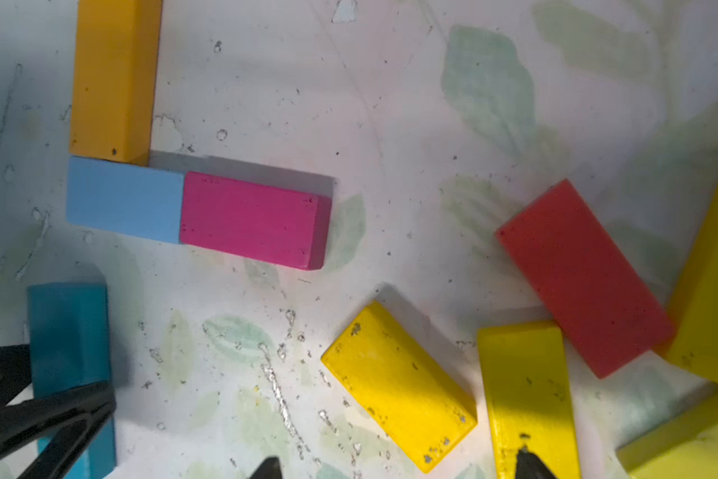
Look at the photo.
In this picture, the long yellow block seen at (x=524, y=389) is left of the gripper or right?
right
What's the range from the camera to the long yellow block seen at (x=524, y=389)?
136 mm
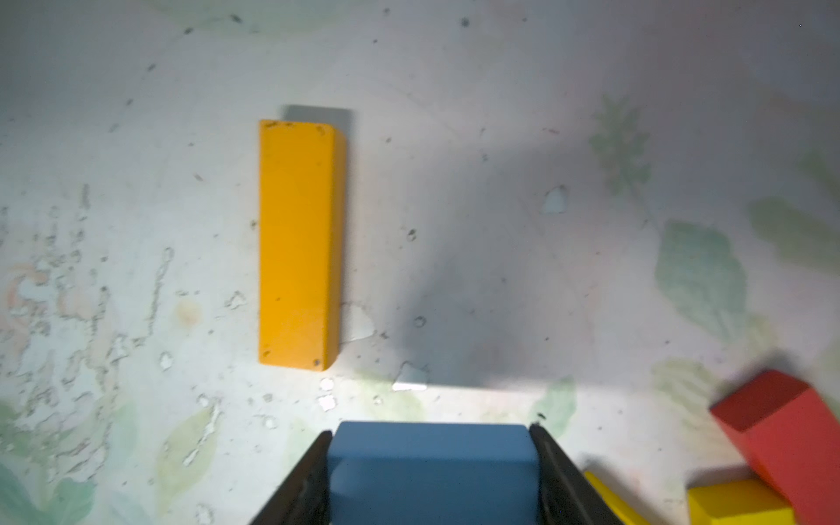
In this picture, the amber block seen at (x=297, y=240) is left of the gripper or right?
left
What's the range from the camera to the amber block seen at (x=297, y=240)?
114 mm
